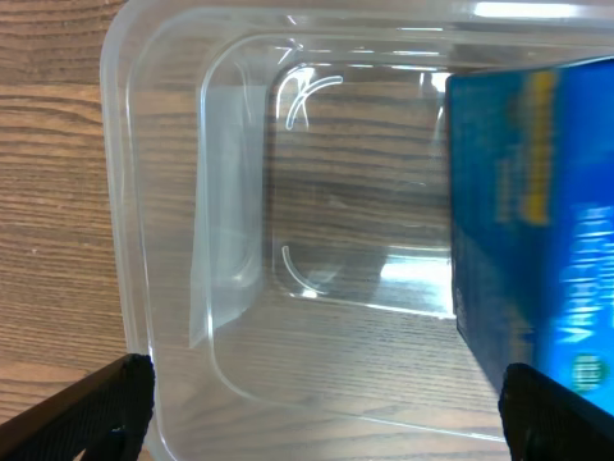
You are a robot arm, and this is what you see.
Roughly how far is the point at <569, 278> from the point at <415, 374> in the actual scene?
approx 12.9 centimetres

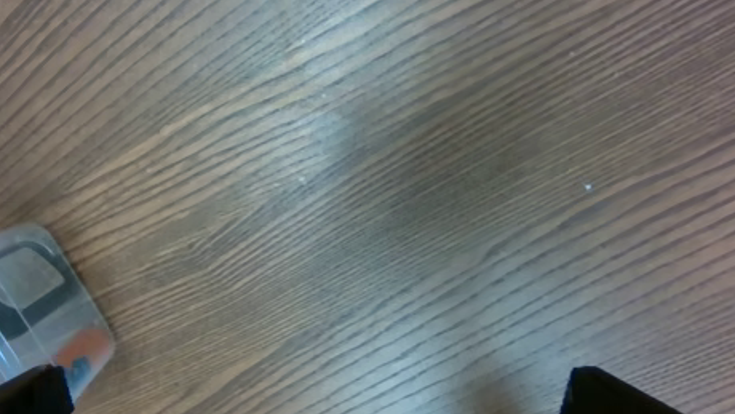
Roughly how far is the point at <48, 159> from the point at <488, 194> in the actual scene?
approx 28.5 centimetres

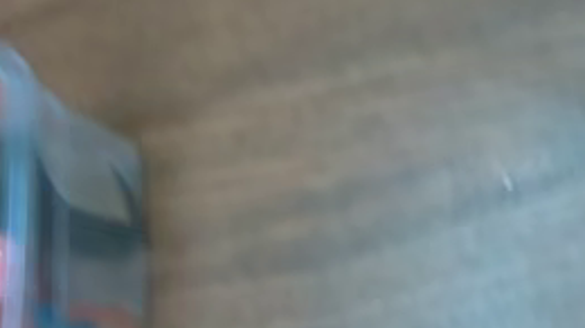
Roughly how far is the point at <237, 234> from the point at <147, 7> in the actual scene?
approx 13.9 centimetres

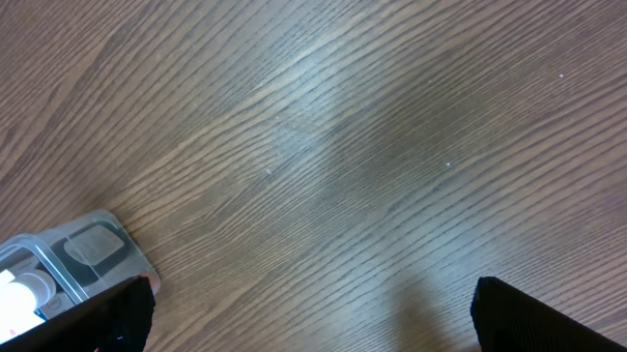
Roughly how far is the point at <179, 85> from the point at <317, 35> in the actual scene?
approx 14.0 centimetres

